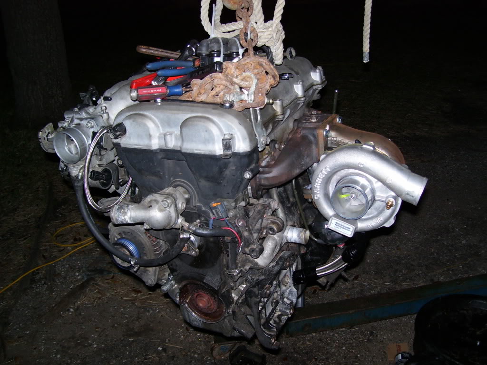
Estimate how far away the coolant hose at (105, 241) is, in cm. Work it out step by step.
Opposite edges: (72, 183), (185, 245)
Actual span ≈ 24.2 cm
Apparent span = √((185 − 72)² + (245 − 183)²) = 129 px
Focal length ≈ 510 px
Distance = focal length × actual span / apparent span = 510 × 24.2 / 129 = 95.7 cm
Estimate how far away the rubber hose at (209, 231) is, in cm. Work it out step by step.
Opposite edges: (184, 228), (234, 235)
Actual span ≈ 9.3 cm
Apparent span = √((234 − 184)² + (235 − 228)²) = 50 px
Distance = focal length × actual span / apparent span = 510 × 9.3 / 50 = 94.9 cm
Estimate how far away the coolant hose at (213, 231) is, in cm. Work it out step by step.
Opposite edges: (187, 229), (234, 235)
Actual span ≈ 8.6 cm
Apparent span = √((234 − 187)² + (235 − 229)²) = 47 px
Distance = focal length × actual span / apparent span = 510 × 8.6 / 47 = 93.3 cm
